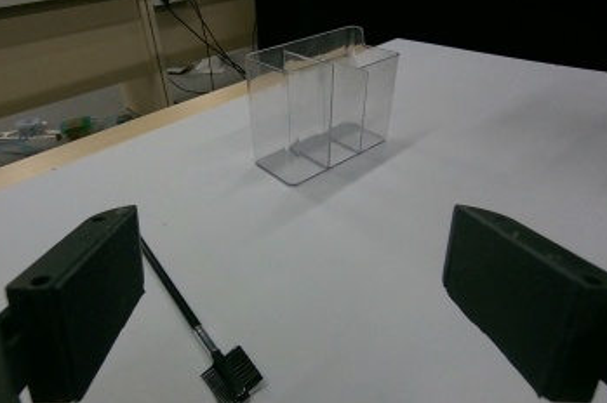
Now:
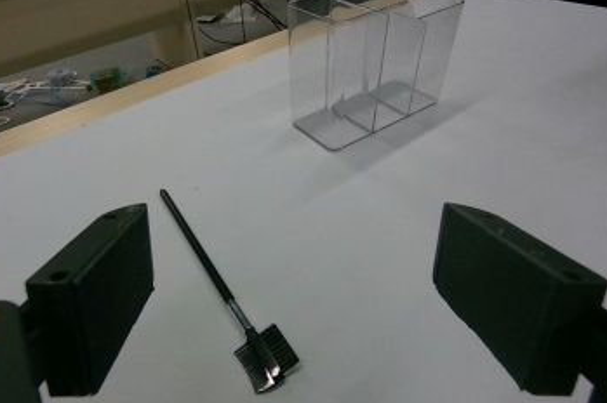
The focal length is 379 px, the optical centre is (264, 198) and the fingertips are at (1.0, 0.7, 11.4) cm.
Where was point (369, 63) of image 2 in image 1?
[321, 107]
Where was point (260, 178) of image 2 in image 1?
[224, 212]
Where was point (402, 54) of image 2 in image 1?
[349, 99]
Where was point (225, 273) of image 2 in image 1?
[192, 301]
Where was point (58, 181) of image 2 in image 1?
[26, 222]
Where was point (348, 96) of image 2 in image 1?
[304, 137]
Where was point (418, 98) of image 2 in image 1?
[368, 137]
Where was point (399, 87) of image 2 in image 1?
[351, 128]
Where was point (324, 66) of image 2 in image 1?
[281, 111]
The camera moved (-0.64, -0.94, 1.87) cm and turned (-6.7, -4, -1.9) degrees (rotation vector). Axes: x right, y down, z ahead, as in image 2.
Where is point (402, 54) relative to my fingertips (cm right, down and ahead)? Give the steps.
Match in image 1: (349, 99)
Lens distortion: small
Without the rotation = (349, 99) rotated by (6.7, 4, 1.9) degrees = (385, 51)
Parallax in x = 385 - 402 = -17 px
Pixels from centre = 385 - 264 = 121 px
Depth = (focal length * move right - pixels from centre * move ahead) / parallax = (379 * (-0.64) - 121 * 1.87) / (-17) = (-242.56 - 226.27) / (-17) = -468.83 / (-17) = 27.6 cm
Right of the camera ~ 10.2 cm
Down from the camera ~ -10.6 cm
From the fingertips = (right, down, depth) - fingertips = (10.2, -10.6, 27.6) - (1.0, 0.7, 11.4) = (9.2, -11.3, 16.2) cm
Would closing now pinch that exact spot? no
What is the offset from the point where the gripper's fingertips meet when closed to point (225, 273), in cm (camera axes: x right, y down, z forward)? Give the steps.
Match in image 1: (192, 301)
Lens distortion: small
Without the rotation = (192, 301) rotated by (6.7, 4, 1.9) degrees = (218, 252)
Parallax in y = 252 - 273 = -21 px
Pixels from centre = 252 - 198 = 54 px
Depth = (focal length * move down - pixels from centre * move ahead) / parallax = (379 * (-0.94) - 54 * 1.87) / (-21) = (-356.26 - 100.98) / (-21) = -457.24 / (-21) = 21.8 cm
Right of the camera = (x - centre x) * depth / focal length = (225 - 264) * 21.8 / 379 = -2.2 cm
Down from the camera = (y - centre y) * depth / focal length = (273 - 198) * 21.8 / 379 = 4.3 cm
From the fingertips = (right, down, depth) - fingertips = (-2.2, 4.3, 21.8) - (1.0, 0.7, 11.4) = (-3.2, 3.6, 10.4) cm
Would closing now pinch that exact spot? no
